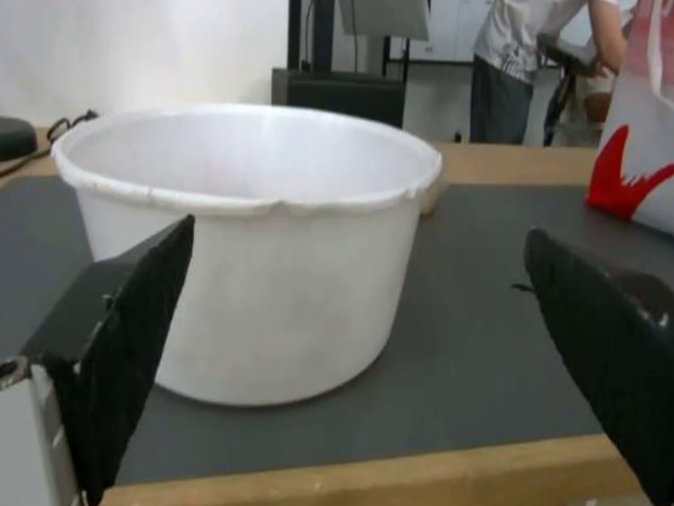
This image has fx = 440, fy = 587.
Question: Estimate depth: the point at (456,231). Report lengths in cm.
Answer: 45.6

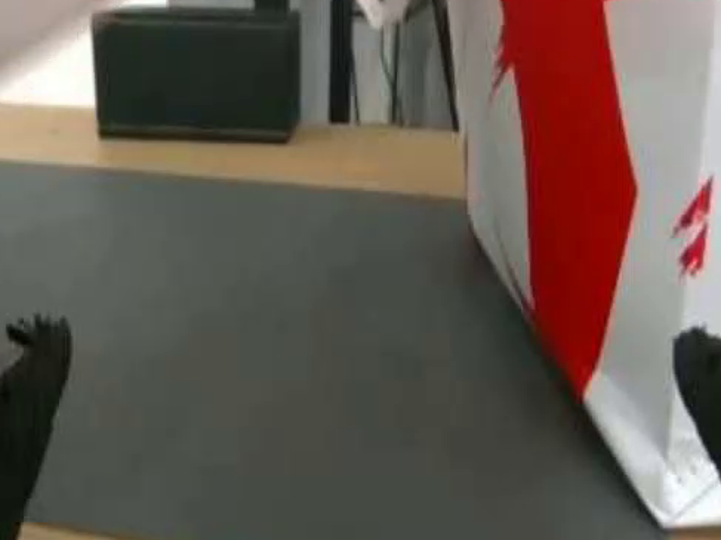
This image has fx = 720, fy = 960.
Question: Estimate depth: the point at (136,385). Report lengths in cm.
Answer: 32.5

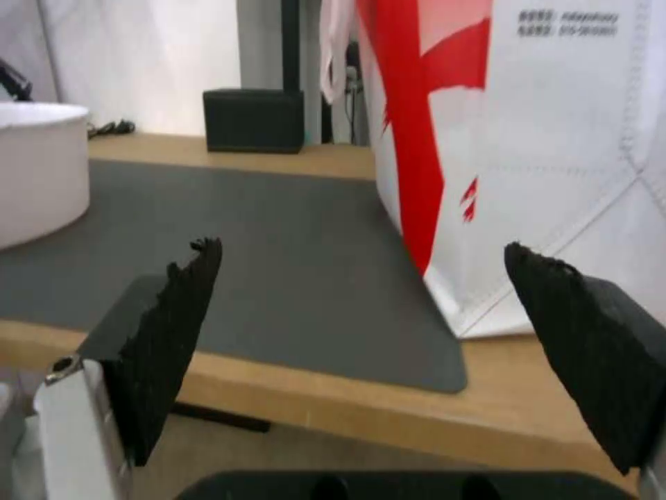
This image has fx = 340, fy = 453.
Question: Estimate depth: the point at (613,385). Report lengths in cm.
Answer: 8.0

